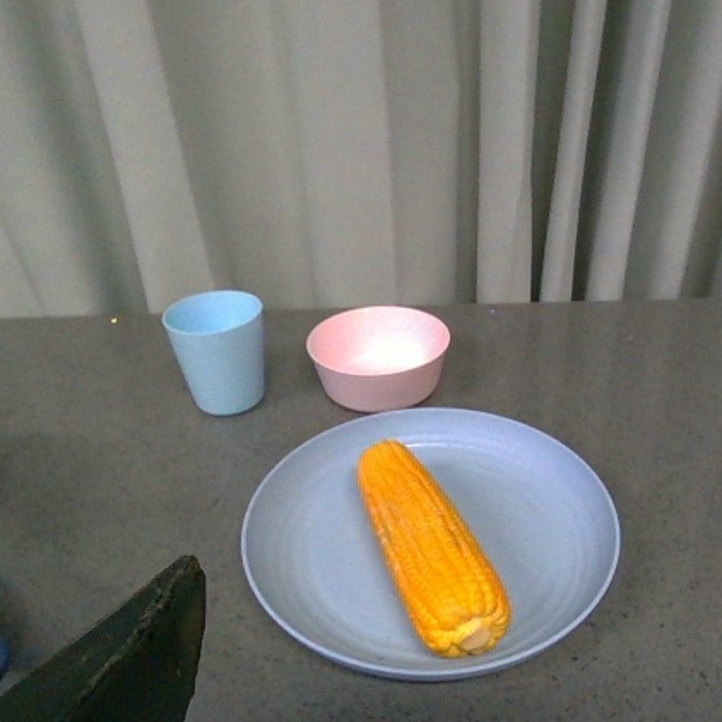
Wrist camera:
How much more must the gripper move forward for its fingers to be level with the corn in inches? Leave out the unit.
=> 7.2
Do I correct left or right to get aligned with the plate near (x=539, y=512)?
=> right
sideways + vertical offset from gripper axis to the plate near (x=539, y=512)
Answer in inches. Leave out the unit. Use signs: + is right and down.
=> (2.5, 8.1)
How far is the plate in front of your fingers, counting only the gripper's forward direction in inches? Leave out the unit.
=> 11.0
